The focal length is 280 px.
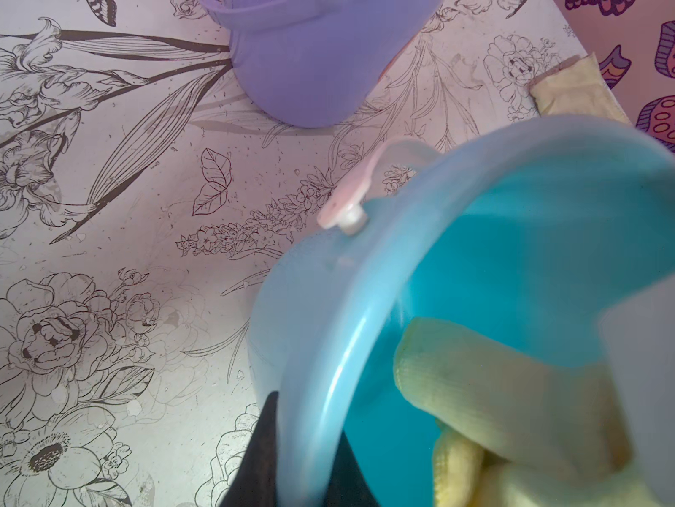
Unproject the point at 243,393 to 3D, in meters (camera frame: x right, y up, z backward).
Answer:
(-0.085, -0.117, -0.246)

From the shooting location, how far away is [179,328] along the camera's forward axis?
23.6cm

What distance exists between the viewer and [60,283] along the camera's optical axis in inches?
8.29

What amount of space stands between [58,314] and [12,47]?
240 millimetres

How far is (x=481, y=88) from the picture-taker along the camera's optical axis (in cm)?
39.8

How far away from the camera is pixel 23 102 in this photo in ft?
0.719

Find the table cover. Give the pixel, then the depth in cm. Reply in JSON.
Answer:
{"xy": [85, 246], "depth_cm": 22.0}

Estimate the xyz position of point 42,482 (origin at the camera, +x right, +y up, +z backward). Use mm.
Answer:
(-224, -164, -189)

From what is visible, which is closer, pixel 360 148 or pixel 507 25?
pixel 360 148

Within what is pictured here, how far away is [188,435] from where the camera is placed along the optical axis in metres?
0.227

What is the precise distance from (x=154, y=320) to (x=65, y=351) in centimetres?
7.0

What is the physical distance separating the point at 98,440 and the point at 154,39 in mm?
353

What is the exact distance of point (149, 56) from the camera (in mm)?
262

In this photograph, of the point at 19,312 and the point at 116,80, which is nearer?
the point at 19,312

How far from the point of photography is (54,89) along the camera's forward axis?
9.02 inches

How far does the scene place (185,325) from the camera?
0.238 metres

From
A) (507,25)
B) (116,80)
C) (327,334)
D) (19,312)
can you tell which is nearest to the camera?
(327,334)

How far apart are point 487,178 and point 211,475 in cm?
28.4
